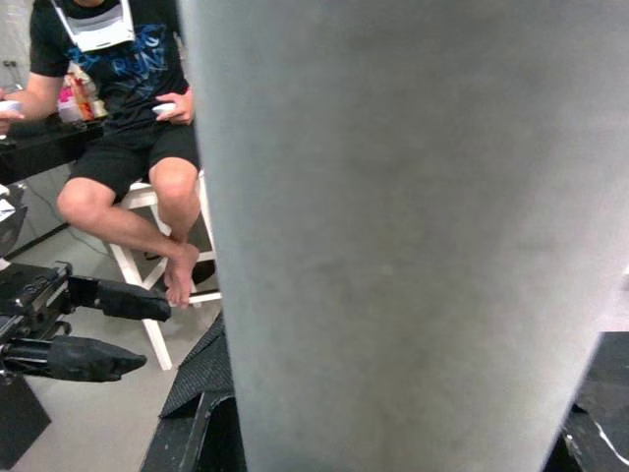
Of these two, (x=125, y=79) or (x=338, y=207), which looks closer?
(x=338, y=207)

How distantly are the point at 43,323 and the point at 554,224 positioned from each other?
306mm

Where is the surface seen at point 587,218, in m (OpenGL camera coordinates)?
(0.034, 0.001, -0.050)

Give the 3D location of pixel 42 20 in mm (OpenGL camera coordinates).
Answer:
(-675, 520, -982)

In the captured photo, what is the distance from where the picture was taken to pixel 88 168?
98.9 centimetres

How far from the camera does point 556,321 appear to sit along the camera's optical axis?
5.5cm

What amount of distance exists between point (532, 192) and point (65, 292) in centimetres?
32.5

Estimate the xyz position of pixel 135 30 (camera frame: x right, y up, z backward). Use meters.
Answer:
(-0.457, 0.506, -1.003)

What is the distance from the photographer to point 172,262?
1.11 meters

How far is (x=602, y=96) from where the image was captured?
0.05 meters

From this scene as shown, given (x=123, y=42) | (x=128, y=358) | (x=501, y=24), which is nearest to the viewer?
(x=501, y=24)

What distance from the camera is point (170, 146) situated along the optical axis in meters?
1.02

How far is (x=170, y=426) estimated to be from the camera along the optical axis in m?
0.06

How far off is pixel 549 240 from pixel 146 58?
1181mm

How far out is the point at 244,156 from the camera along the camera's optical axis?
0.05 metres

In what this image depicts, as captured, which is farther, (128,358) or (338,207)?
(128,358)

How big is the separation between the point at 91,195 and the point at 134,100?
0.960 ft

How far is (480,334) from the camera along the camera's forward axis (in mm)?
54

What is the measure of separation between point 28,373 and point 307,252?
271 mm

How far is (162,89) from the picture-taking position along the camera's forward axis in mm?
1076

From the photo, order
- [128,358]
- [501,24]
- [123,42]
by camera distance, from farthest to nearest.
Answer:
[123,42], [128,358], [501,24]

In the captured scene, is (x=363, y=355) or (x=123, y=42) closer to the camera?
(x=363, y=355)

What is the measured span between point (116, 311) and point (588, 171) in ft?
1.10
